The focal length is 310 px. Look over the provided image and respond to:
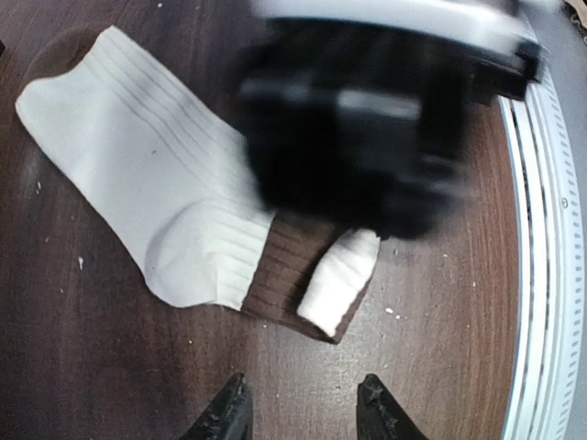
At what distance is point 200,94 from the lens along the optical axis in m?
0.148

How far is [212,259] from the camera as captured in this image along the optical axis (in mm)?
139

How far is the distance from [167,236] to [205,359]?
6.1 cm

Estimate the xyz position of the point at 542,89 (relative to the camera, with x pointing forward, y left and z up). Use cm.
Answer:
(24.8, -26.9, 15.6)

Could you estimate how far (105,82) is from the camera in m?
0.133

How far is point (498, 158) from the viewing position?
0.207 metres

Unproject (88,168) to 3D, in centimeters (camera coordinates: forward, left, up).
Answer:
(12.7, 10.6, 3.0)

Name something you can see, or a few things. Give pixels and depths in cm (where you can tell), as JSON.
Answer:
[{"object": "cream sock", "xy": [138, 174], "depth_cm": 13.4}, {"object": "metal rail", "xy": [541, 275], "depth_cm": 20.6}, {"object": "table", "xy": [110, 367], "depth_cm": 11.9}, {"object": "brown band", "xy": [284, 266]}]

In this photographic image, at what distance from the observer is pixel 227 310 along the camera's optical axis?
0.456 ft

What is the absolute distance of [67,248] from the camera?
0.120 m

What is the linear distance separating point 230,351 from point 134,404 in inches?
2.27

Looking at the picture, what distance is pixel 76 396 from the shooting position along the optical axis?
0.110 meters

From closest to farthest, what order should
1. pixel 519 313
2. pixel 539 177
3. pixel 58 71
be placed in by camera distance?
pixel 58 71 → pixel 519 313 → pixel 539 177

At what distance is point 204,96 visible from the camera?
5.85 inches

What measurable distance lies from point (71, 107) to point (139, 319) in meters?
0.118

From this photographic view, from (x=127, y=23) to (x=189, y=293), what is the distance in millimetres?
166

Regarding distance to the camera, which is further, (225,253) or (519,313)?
(519,313)

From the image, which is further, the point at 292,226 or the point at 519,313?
the point at 519,313
